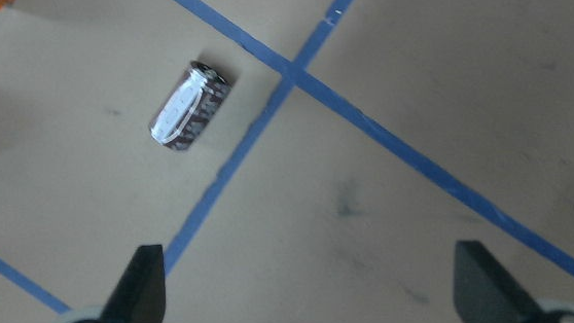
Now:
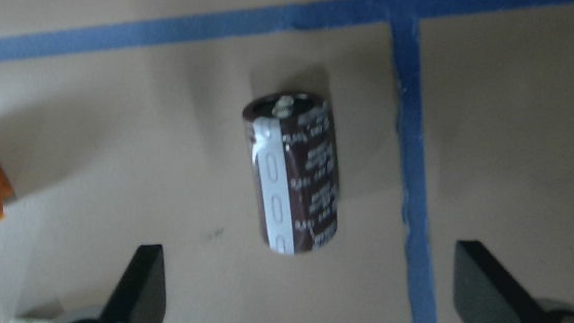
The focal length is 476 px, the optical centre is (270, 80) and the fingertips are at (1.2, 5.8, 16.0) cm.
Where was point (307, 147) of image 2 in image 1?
[209, 98]
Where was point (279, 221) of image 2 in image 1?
[166, 122]
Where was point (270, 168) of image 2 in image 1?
[184, 94]
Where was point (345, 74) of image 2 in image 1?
[247, 83]
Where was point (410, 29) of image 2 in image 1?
[288, 86]
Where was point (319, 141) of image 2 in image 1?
[216, 100]
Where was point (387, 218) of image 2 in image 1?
[210, 166]
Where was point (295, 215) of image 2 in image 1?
[179, 124]
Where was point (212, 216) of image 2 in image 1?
[120, 101]
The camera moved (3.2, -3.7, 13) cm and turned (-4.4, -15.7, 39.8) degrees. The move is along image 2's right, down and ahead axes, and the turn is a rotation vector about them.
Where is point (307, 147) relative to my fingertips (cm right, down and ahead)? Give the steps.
In image 1: (209, 98)
Lens distortion: small
Without the rotation = (209, 98) rotated by (4.4, 15.7, -39.8) degrees = (343, 55)
Shift in y = 55 - 147 = -92 px
Pixels from centre = 55 - 80 = -25 px
Depth = (focal length * move down - pixels from centre * move ahead) / shift = (476 * (-3.7) - (-25) * 13) / (-92) = (-1761.2 - (-325)) / (-92) = -1436.2 / (-92) = 15.6 cm
Right of the camera = (x - centre x) * depth / focal length = (307 - 270) * 15.6 / 476 = 1.2 cm
Down from the camera = (y - centre y) * depth / focal length = (147 - 80) * 15.6 / 476 = 2.2 cm
From the fingertips = (right, down, depth) - fingertips = (1.2, 2.2, 15.6) - (1.2, 5.8, 16.0) = (0.0, -3.6, -0.4) cm
Between the fingers? no
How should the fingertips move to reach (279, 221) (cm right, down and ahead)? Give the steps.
In image 1: (166, 122)
Lens distortion: small
Without the rotation = (166, 122) rotated by (4.4, 15.7, -39.8) degrees = (326, 100)
Shift in y = 100 - 221 = -121 px
Pixels from centre = 100 - 80 = 20 px
Depth = (focal length * move down - pixels from centre * move ahead) / shift = (476 * (-3.7) - 20 * 13) / (-121) = (-1761.2 - 260) / (-121) = -2021.2 / (-121) = 16.7 cm
Right of the camera = (x - centre x) * depth / focal length = (279 - 270) * 16.7 / 476 = 0.3 cm
Down from the camera = (y - centre y) * depth / focal length = (221 - 80) * 16.7 / 476 = 4.9 cm
From the fingertips = (right, down, depth) - fingertips = (0.3, 4.9, 16.7) - (1.2, 5.8, 16.0) = (-0.9, -0.9, 0.7) cm
Between the fingers? maybe
